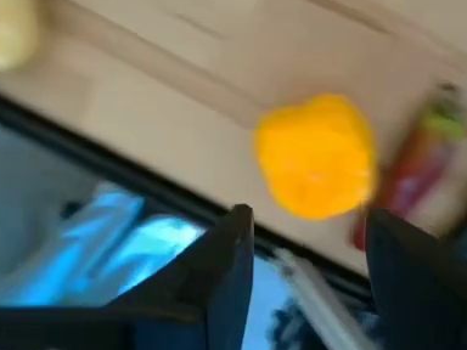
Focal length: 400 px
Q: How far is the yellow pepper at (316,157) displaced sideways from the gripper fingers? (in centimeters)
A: Right: 1.5 cm
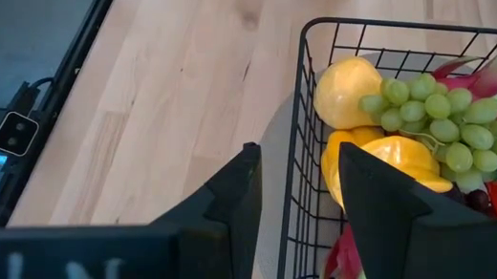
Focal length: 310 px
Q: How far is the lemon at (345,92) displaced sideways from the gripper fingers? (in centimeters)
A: Right: 6.0 cm
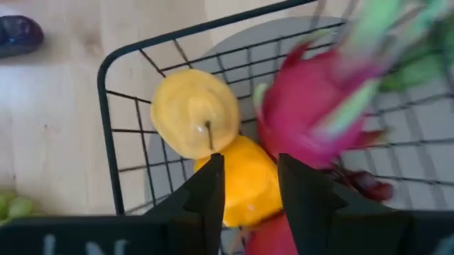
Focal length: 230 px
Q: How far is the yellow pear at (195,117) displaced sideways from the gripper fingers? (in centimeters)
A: Left: 3.3 cm
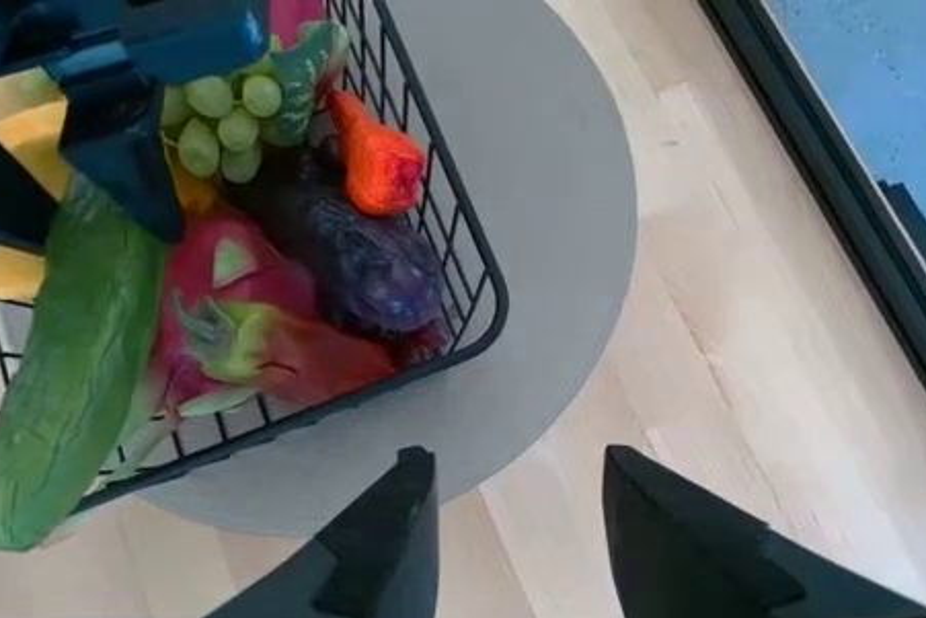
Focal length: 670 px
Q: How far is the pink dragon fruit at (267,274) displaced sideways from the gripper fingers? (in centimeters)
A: Left: 8.6 cm
